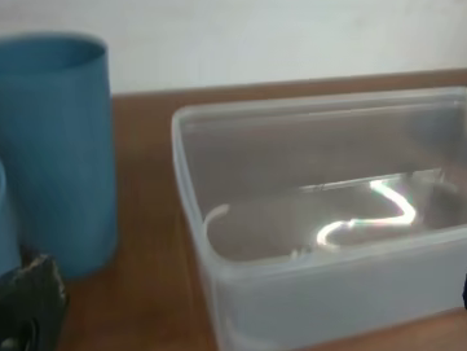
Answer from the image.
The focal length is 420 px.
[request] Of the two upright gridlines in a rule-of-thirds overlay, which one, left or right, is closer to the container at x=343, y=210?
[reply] right
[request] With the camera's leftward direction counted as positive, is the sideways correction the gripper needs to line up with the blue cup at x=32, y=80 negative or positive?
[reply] positive
